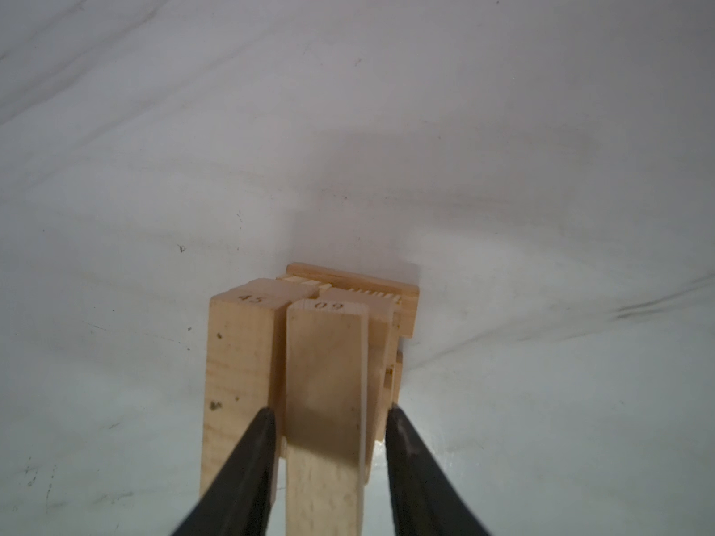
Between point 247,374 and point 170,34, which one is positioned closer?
point 247,374

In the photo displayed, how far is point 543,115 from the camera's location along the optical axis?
0.16 m

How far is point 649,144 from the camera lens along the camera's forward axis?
0.496 feet

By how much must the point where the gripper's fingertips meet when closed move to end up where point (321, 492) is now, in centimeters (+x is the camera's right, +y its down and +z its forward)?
(-0.1, 2.1, 0.3)

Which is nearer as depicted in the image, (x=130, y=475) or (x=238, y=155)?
(x=238, y=155)

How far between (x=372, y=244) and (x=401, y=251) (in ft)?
0.06

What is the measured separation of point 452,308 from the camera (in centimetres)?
17.3

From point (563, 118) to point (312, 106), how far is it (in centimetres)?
13.0

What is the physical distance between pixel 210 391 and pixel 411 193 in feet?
0.43

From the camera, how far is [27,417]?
237 mm

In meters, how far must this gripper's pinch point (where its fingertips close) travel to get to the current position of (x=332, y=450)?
0.008

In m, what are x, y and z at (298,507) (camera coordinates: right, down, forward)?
(-0.020, 0.074, 0.101)

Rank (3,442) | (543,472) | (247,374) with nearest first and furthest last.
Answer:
(247,374) → (543,472) → (3,442)

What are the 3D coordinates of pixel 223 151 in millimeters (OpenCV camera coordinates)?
(-87, -70, 183)

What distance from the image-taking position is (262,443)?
0.08 meters

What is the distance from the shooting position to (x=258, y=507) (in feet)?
0.25

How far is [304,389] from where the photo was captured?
3.76 inches

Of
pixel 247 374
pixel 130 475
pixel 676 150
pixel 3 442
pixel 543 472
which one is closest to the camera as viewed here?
pixel 247 374

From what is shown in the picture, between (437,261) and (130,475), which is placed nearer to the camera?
(437,261)

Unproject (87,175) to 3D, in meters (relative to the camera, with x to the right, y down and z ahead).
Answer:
(-0.201, -0.064, 0.202)

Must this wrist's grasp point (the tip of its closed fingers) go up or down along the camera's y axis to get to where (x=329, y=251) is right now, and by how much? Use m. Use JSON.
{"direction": "up", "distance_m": 0.056}

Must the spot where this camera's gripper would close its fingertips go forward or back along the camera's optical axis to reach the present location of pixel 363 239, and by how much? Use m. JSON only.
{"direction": "forward", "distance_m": 0.080}

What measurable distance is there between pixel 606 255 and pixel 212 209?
22.1cm

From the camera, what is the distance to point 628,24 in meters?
0.15

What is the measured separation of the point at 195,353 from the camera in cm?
20.3

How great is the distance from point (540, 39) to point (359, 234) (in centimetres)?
12.6

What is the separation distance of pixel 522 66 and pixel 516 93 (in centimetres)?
1.2
